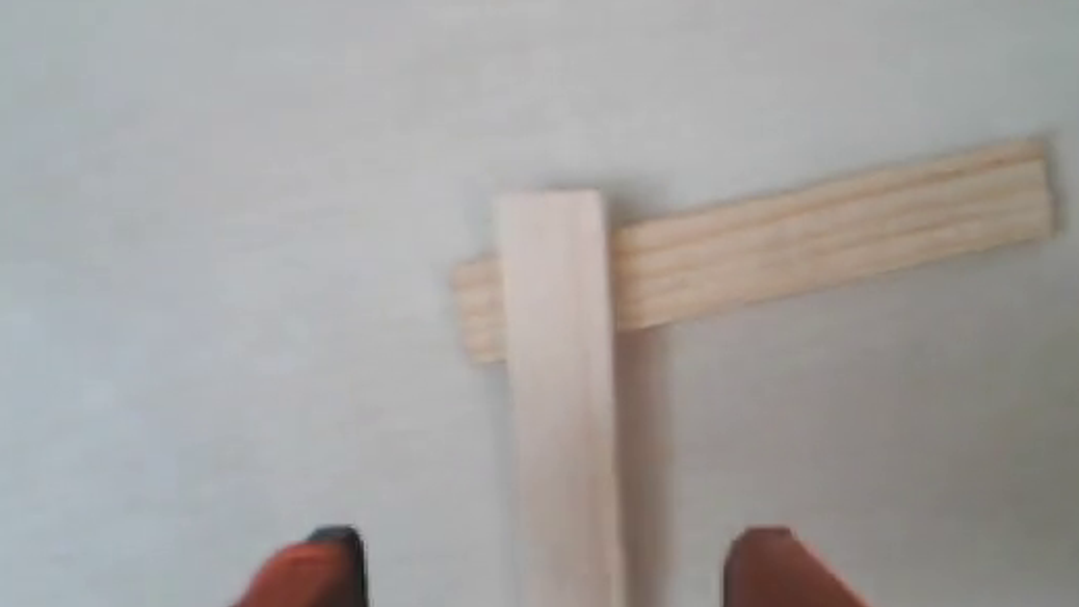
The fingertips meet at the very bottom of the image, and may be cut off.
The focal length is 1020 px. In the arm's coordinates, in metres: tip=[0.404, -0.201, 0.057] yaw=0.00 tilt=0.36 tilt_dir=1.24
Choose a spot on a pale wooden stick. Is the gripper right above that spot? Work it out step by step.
Pale wooden stick: at (551, 233)
Where the gripper would land: (499, 485)
Error right in the picture ≈ 0.010 m
Error up in the picture ≈ 0.049 m
Picture right, in the arm's axes = (cos(yaw), sin(yaw)) = (cos(0.00), sin(0.00)) = (1.000, 0.000)
Picture up, in the arm's axes = (-sin(yaw), cos(yaw)) = (0.000, 1.000)
Move = error right * picture right + error up * picture up = 0.010 * (1.000, 0.000) + 0.049 * (0.000, 1.000) = (0.010, 0.049) m
New position = tip + move = (0.404, -0.201) + (0.010, 0.049) = (0.414, -0.152) m
Length of the move = sqrt(0.010^2 + 0.049^2) = 0.050 m
Lined up (within 0.02 m)? 0.050 >= 0.02, so no
